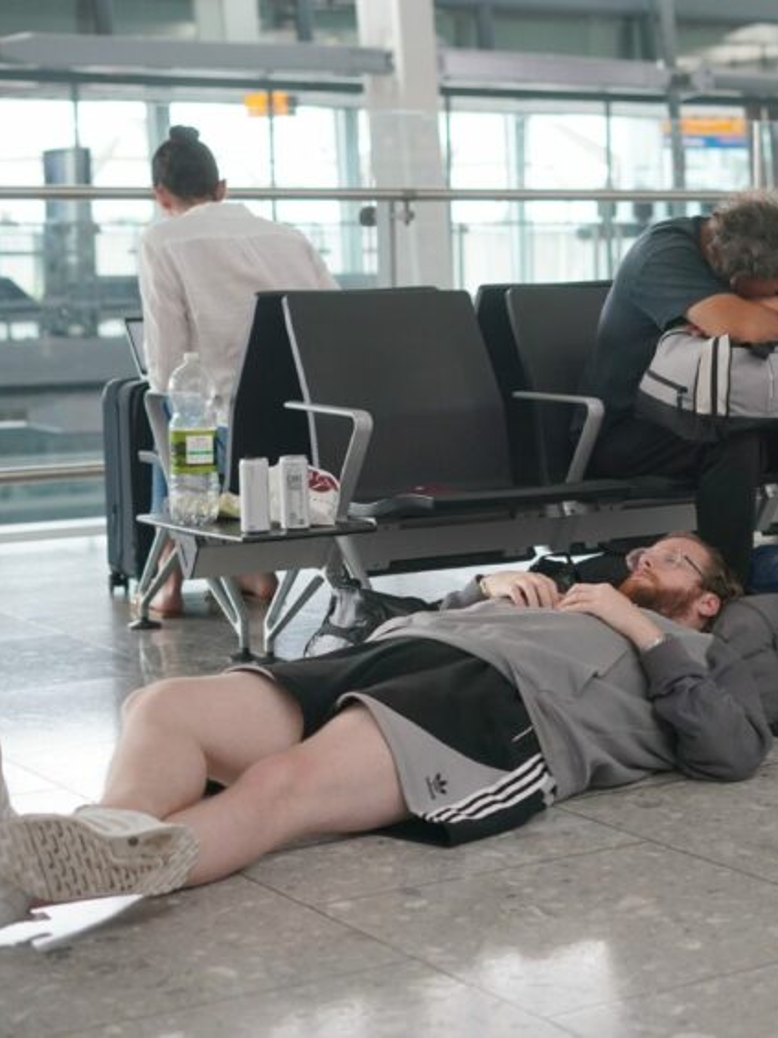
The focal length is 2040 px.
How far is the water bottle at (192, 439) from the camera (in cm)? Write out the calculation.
Edge pixels: (191, 352), (194, 525)
True size ≈ 39.2 cm
Size in the image = sqrt((194 - 191)^2 + (525 - 352)^2) = 173 px
Depth = focal length * true size / size in the image = 2040 * 39.2 / 173 = 462.2 cm
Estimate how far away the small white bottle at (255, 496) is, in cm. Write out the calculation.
Edge pixels: (254, 458), (256, 533)
True size ≈ 16.4 cm
Size in the image = sqrt((256 - 254)^2 + (533 - 458)^2) = 75 px
Depth = focal length * true size / size in the image = 2040 * 16.4 / 75 = 446.1 cm
